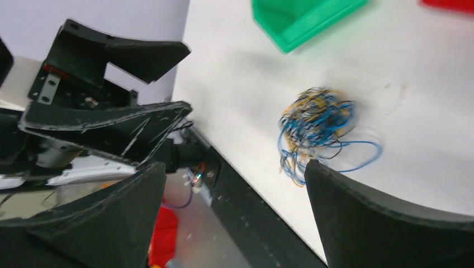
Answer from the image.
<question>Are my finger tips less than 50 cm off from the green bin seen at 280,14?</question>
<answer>yes</answer>
